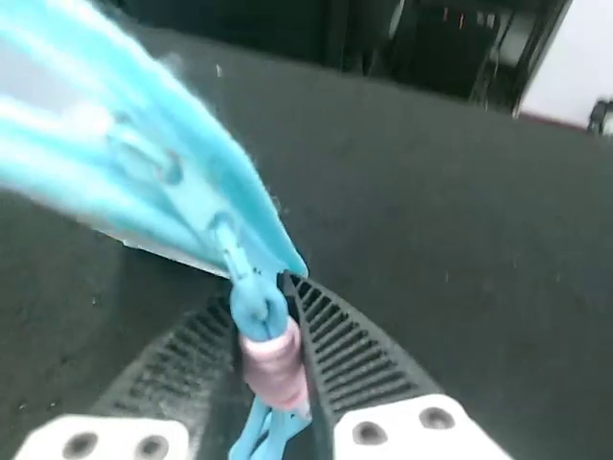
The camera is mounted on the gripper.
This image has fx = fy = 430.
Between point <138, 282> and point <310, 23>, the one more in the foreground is point <138, 282>.
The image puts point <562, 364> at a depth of 23.4 centimetres.
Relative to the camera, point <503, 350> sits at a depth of 23.8 centimetres.
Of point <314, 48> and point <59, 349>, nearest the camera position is point <59, 349>.
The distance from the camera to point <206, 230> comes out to 10.3 centimetres.
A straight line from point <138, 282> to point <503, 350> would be 20.9 centimetres long.
